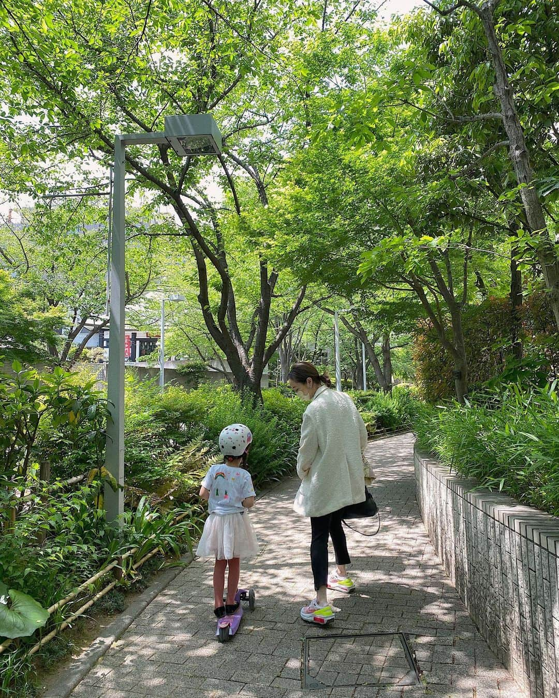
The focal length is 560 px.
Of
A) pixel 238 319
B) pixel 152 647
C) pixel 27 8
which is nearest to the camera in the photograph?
pixel 152 647

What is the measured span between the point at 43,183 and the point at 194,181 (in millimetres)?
2937

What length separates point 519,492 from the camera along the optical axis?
387cm

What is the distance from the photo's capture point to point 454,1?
601 cm

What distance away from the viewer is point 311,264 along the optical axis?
9078 mm

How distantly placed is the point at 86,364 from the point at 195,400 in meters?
12.3

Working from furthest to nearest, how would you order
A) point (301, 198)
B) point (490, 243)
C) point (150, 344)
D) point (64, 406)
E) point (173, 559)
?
point (150, 344) → point (490, 243) → point (301, 198) → point (173, 559) → point (64, 406)

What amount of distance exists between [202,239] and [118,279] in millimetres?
5852

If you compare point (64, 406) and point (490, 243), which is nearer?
point (64, 406)

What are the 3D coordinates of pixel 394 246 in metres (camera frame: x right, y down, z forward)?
(1.05, -0.94, 5.11)

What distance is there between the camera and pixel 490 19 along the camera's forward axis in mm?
4531

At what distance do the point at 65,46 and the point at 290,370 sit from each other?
20.5 ft

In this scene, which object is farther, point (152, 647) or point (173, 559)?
point (173, 559)

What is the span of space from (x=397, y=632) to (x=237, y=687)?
120 cm

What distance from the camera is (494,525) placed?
355cm

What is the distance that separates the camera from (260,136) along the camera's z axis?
13.7 m

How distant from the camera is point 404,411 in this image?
22.1 meters

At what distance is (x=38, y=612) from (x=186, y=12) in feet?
27.9

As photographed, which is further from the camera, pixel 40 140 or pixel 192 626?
pixel 40 140

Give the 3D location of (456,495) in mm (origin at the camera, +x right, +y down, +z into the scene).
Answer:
(1452, 1201, 4602)

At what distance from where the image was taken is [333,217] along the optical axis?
27.9ft

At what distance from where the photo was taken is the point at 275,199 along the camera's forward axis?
1095 centimetres

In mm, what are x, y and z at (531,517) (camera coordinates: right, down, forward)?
(1428, 953, 3170)
